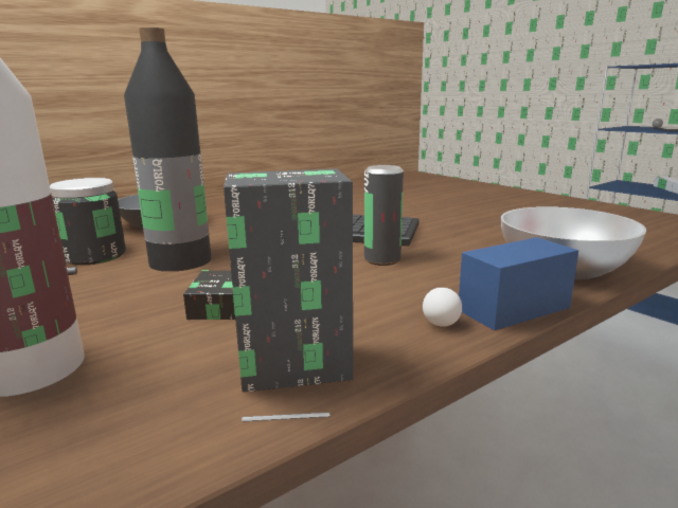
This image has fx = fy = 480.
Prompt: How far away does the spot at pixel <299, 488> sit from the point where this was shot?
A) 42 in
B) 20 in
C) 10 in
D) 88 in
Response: A

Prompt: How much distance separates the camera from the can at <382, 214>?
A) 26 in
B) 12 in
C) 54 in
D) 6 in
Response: A

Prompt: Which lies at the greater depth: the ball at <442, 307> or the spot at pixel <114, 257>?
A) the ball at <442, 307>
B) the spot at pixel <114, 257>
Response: B

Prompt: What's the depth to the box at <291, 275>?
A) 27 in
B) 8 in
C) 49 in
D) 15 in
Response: D

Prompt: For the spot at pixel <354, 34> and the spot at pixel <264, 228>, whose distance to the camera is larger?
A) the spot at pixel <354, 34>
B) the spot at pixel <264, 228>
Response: A

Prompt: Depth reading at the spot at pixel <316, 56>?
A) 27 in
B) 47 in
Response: B

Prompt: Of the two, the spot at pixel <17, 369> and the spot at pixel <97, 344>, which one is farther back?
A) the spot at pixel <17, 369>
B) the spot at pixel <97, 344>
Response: B

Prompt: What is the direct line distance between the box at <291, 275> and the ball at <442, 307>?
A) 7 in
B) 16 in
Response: A

